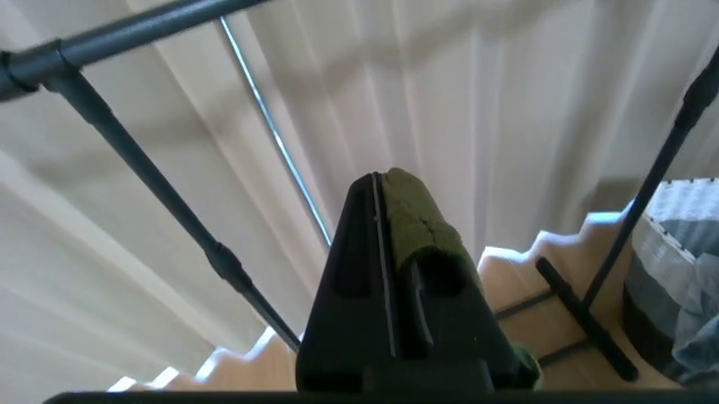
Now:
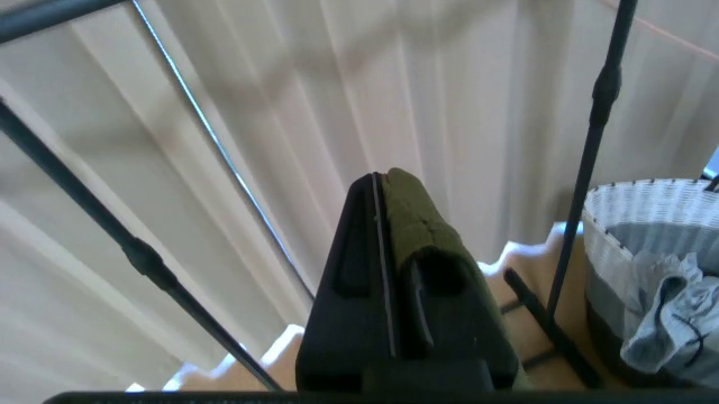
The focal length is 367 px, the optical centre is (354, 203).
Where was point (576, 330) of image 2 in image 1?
[611, 321]
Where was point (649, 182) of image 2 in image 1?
[710, 180]
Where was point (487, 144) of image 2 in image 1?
[539, 137]
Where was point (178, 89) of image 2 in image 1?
[244, 80]
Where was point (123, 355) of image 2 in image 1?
[161, 339]
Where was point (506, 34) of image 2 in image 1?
[578, 24]
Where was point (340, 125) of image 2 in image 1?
[399, 117]
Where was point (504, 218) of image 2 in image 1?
[543, 209]
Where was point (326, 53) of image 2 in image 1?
[394, 43]
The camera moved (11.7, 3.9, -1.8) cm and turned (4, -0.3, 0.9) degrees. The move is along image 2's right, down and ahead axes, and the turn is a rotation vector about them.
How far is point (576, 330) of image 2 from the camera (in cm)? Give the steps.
Match in image 1: (611, 321)
Lens distortion: small
Corrected for the turn = (611, 321) rotated by (-4, 0.3, -0.9) degrees = (622, 346)
Disparity in x = 622 - 576 = 46 px
Pixels from centre = 622 - 354 = 268 px
Depth = (focal length * move right - pixels from centre * move ahead) / disparity = (367 * 11.7 - 268 * (-1.8)) / 46 = (4293.9 - (-482.4)) / 46 = 4776.3 / 46 = 103.8 cm
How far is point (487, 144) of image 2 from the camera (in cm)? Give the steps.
Match in image 1: (539, 137)
Lens distortion: small
Corrected for the turn = (539, 137) rotated by (-4, 0.3, -0.9) degrees = (539, 160)
Disparity in x = 539 - 487 = 52 px
Pixels from centre = 539 - 354 = 185 px
Depth = (focal length * move right - pixels from centre * move ahead) / disparity = (367 * 11.7 - 185 * (-1.8)) / 52 = (4293.9 - (-333)) / 52 = 4626.9 / 52 = 89.0 cm
